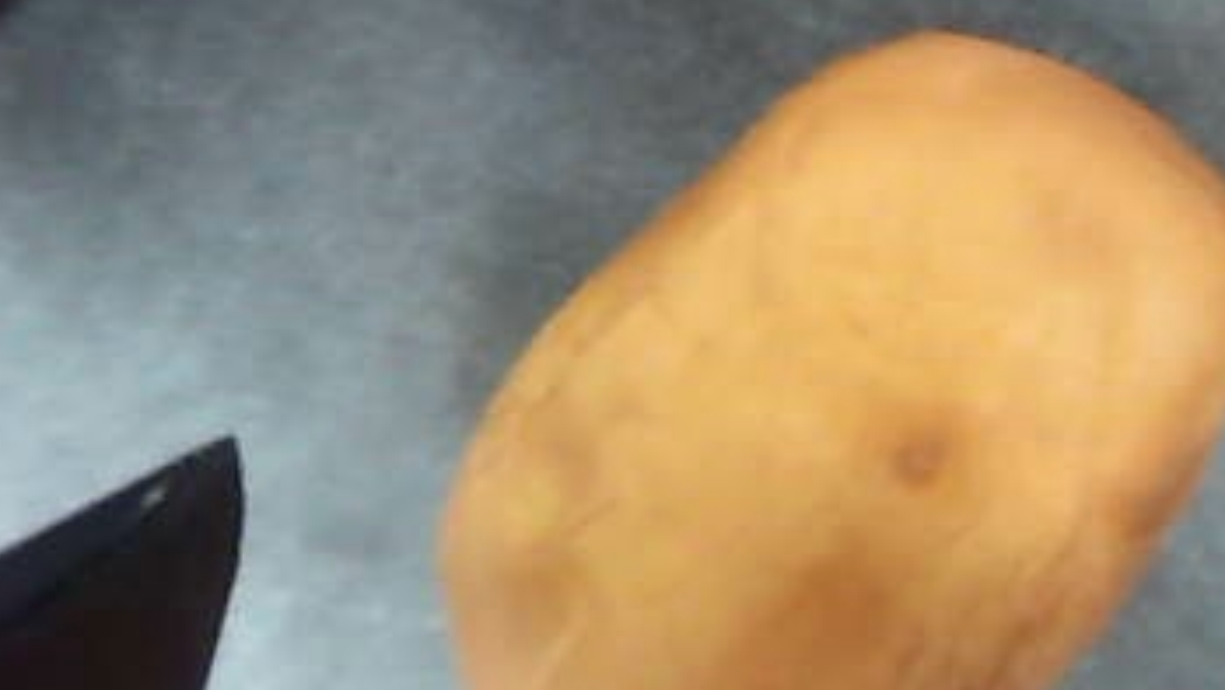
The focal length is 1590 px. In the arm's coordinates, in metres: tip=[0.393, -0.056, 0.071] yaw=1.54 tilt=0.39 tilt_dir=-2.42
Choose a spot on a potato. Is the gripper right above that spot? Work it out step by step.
Potato: at (862, 450)
Where the gripper would land: (781, 485)
Offset right in the picture: about 0.007 m
Offset up in the picture: about 0.003 m
Picture right, in the arm's axes = (cos(yaw), sin(yaw)) = (cos(1.54), sin(1.54)) = (0.031, 1.000)
Picture up, in the arm's axes = (-sin(yaw), cos(yaw)) = (-1.000, 0.031)
Move = offset right * picture right + offset up * picture up = 0.007 * (0.031, 1.000) + 0.003 * (-1.000, 0.031) = (-0.003, 0.007) m
Goal = tip + move = (0.393, -0.056) + (-0.003, 0.007) = (0.390, -0.049) m
Distance to move = sqrt((-0.003)^2 + 0.007^2) = 0.008 m
Lined up (within 0.02 m)? 0.008 < 0.02, so yes
